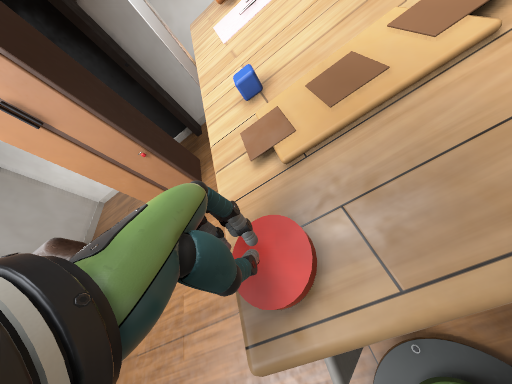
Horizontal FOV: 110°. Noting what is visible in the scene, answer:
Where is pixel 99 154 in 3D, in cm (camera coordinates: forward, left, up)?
(146.1, 126.3, 30.3)

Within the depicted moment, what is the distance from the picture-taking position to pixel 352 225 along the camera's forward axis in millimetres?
189

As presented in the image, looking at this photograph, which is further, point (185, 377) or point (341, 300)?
point (185, 377)

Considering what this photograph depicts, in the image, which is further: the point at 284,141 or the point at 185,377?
the point at 185,377

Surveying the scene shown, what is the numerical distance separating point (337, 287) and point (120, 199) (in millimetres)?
3637

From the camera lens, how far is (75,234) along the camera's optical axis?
2709mm

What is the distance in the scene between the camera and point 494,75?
18.5cm

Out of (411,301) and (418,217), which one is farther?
(418,217)

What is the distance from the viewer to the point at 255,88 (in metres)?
0.398

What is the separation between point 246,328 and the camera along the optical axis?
0.196m

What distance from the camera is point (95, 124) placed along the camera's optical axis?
128.0cm

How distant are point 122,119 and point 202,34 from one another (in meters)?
0.887

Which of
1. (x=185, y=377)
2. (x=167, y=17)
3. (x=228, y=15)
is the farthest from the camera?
(x=167, y=17)

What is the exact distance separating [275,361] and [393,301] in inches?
4.69

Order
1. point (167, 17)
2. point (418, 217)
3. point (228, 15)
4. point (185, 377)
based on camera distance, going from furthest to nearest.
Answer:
point (167, 17)
point (185, 377)
point (228, 15)
point (418, 217)

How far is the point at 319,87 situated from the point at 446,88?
15.0 cm

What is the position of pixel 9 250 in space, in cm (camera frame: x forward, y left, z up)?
(210.2, 286.1, -67.9)

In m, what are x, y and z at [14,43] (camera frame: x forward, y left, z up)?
(0.999, 1.332, 0.819)

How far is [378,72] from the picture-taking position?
24.2 centimetres

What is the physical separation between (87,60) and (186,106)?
103.1cm

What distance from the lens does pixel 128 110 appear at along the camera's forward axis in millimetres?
1544

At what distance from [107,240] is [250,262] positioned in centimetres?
10.5

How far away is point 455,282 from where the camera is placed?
13.5 cm
